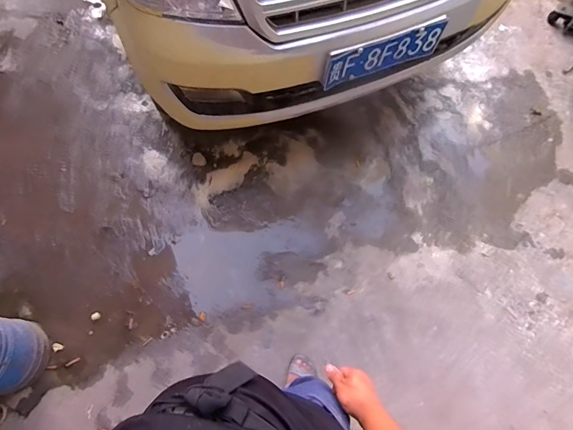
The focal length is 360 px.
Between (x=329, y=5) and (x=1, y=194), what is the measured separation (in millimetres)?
1683

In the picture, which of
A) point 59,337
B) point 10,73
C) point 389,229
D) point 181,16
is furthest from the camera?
point 10,73

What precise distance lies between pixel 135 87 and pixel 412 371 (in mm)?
1916

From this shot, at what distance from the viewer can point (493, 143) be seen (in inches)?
77.50

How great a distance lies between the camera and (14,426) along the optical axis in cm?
129.3

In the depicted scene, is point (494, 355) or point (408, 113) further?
point (408, 113)

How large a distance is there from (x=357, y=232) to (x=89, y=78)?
1.678 meters

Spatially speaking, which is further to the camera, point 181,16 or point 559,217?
point 559,217

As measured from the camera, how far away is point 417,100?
202.1 cm

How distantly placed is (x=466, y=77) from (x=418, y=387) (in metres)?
1.673

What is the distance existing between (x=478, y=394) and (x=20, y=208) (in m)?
2.095

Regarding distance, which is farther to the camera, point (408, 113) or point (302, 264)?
point (408, 113)

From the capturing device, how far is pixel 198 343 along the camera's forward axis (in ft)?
4.760

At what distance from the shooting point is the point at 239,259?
1611 mm

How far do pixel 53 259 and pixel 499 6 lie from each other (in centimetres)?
212.2

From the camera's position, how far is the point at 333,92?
1369 millimetres

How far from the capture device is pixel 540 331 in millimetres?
1528

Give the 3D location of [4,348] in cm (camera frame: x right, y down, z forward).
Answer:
(-94.4, 44.6, 113.0)

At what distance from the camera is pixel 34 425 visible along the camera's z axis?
1.297 metres

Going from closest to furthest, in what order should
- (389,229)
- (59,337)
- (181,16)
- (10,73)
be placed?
(181,16), (59,337), (389,229), (10,73)

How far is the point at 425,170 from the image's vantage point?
1.862m

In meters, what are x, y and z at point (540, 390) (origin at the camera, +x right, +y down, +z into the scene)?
(0.932, 0.652, 1.416)

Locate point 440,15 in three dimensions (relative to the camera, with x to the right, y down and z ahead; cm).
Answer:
(50.0, -65.6, 122.9)
